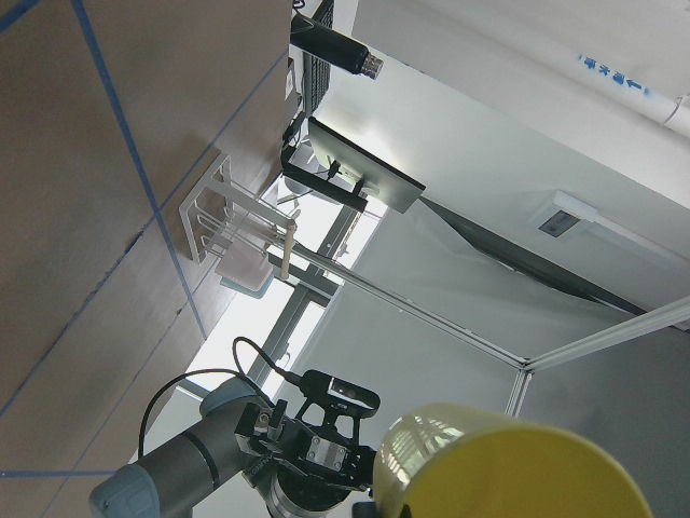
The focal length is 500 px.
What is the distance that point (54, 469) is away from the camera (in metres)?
0.85

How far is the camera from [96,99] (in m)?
0.48

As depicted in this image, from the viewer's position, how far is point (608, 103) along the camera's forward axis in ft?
8.23

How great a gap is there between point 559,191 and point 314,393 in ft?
8.29

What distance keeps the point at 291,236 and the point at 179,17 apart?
0.39m

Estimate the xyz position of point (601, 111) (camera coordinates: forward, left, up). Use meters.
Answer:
(2.485, -1.268, 0.746)

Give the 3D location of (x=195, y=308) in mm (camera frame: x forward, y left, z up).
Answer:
(1177, 352, -108)

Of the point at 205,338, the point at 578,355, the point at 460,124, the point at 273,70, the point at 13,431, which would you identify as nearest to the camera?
the point at 13,431

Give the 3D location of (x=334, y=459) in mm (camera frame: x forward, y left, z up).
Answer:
(464, 10, -183)

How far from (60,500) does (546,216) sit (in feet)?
8.57

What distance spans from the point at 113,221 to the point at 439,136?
7.799 ft

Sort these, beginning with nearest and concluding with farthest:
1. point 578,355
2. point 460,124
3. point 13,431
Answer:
point 13,431
point 578,355
point 460,124

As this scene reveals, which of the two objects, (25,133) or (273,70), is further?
(273,70)

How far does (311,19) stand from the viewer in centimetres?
116.1

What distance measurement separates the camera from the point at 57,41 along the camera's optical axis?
1.322 feet

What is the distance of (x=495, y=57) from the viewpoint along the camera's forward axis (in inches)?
98.90

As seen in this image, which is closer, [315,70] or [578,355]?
[578,355]

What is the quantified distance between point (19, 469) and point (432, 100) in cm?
234.4

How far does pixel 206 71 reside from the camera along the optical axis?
66.4cm

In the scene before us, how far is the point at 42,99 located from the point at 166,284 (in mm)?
534

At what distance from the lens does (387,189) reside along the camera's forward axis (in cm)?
134.5

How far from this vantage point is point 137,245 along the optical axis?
723mm

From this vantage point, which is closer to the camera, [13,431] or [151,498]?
[151,498]
